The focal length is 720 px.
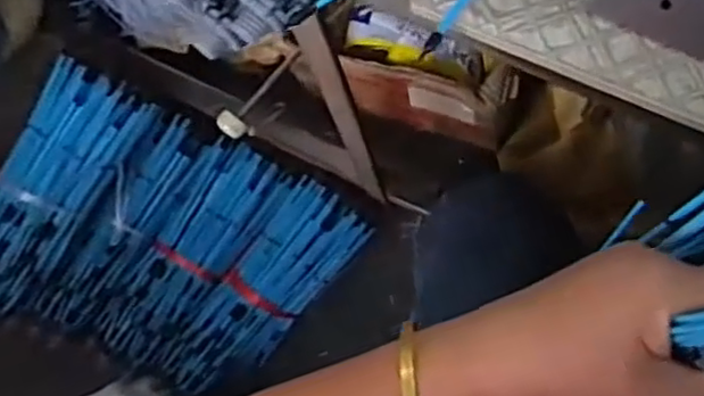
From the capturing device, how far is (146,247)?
44.83 inches

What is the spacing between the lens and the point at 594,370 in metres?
0.257

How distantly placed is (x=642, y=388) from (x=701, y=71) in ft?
0.625

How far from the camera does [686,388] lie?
10.30 inches

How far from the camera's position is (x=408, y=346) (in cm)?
29.6

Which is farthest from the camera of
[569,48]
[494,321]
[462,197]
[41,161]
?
[41,161]

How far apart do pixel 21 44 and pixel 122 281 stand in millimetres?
391

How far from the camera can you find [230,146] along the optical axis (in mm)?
1139

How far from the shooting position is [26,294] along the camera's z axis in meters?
1.096

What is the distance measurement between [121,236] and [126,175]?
87 mm

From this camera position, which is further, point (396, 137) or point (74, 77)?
point (396, 137)

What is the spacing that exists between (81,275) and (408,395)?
923 millimetres

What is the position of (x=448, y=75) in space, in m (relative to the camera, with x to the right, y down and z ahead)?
(0.137, -0.171, 0.985)

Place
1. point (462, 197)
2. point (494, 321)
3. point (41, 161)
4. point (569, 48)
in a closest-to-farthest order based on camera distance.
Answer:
1. point (494, 321)
2. point (569, 48)
3. point (462, 197)
4. point (41, 161)

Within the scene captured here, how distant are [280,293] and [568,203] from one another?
456mm

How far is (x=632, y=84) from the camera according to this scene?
36.4 cm

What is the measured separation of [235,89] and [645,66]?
98.9cm

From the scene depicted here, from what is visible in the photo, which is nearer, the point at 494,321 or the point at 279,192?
the point at 494,321

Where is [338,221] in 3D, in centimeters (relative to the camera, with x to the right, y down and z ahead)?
(-1.4, 3.3, 109.1)

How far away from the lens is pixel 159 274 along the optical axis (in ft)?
3.646

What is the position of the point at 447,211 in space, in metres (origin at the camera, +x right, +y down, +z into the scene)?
(0.078, 0.010, 0.570)

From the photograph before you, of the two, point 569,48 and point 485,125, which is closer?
point 569,48

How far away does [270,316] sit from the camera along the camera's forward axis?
1084 mm
